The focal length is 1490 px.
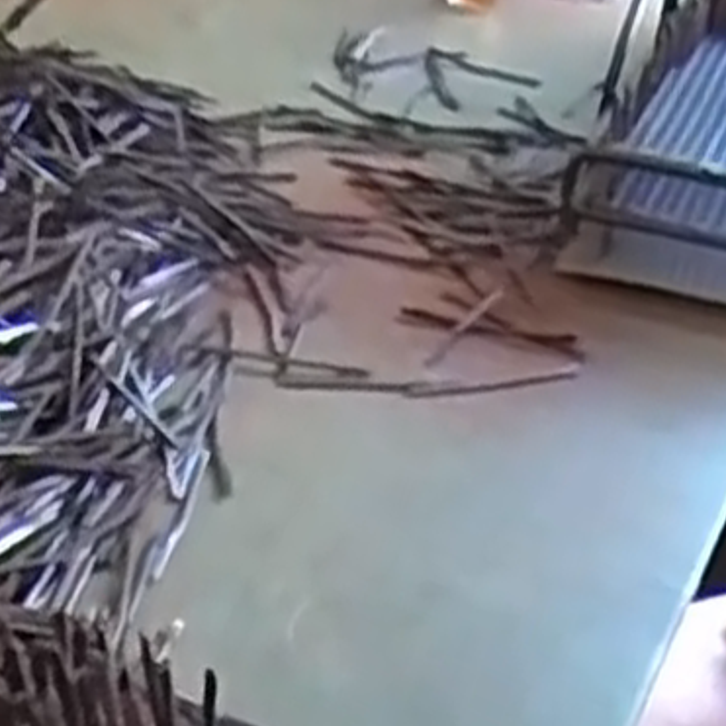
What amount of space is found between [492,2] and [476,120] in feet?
0.91

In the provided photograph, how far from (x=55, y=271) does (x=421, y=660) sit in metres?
0.29

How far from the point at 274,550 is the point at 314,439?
0.297ft

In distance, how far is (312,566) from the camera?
0.62 m

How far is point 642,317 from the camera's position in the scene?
861mm

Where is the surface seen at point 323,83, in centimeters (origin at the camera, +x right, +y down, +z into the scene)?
(-3.0, -21.2, 114.5)

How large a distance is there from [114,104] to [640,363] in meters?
0.41

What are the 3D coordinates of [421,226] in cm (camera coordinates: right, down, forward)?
(3.6, -8.5, 94.0)

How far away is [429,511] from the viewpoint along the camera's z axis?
67.4 cm

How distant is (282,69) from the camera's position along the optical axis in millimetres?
1175

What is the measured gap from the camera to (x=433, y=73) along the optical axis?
1186mm

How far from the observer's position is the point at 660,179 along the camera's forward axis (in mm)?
845

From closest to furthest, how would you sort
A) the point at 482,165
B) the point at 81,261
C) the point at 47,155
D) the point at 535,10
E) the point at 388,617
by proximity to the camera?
the point at 388,617 → the point at 81,261 → the point at 47,155 → the point at 482,165 → the point at 535,10

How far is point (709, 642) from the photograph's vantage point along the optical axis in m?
1.58

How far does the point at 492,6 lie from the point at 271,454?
0.76 m

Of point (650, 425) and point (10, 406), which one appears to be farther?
point (650, 425)

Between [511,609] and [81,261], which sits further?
[81,261]

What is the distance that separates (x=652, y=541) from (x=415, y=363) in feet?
0.54

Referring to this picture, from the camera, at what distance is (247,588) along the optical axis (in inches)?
24.12

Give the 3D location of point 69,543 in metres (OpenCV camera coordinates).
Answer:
(-0.121, 0.074, 0.608)

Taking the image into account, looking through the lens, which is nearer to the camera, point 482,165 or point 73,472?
point 73,472

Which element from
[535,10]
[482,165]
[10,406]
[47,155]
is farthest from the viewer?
[535,10]

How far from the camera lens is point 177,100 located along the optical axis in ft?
3.51
